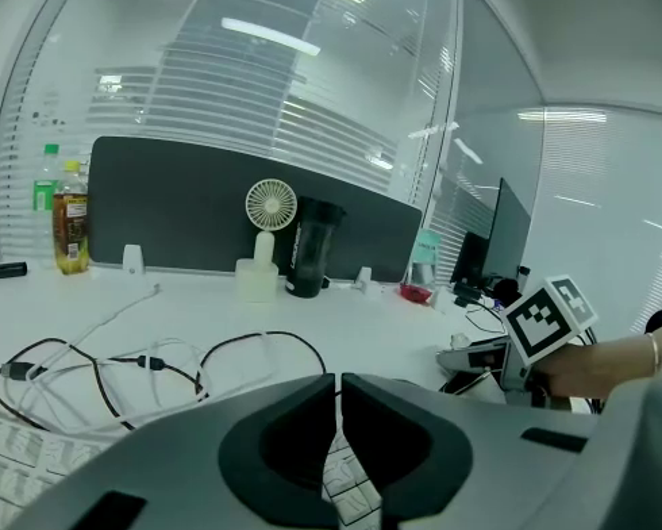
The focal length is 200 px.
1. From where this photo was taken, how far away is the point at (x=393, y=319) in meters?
0.40 meters
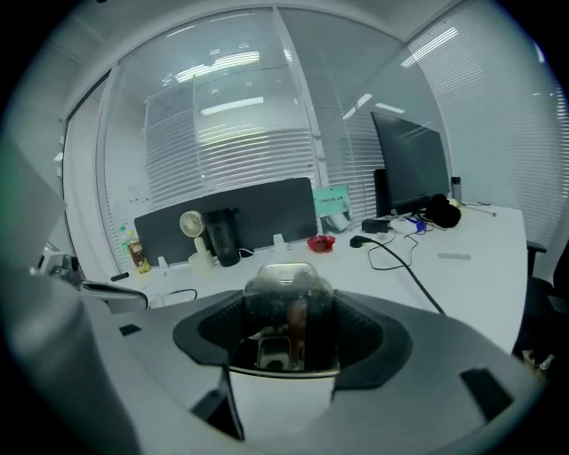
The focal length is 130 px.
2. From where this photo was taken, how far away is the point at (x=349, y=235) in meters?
0.49 meters
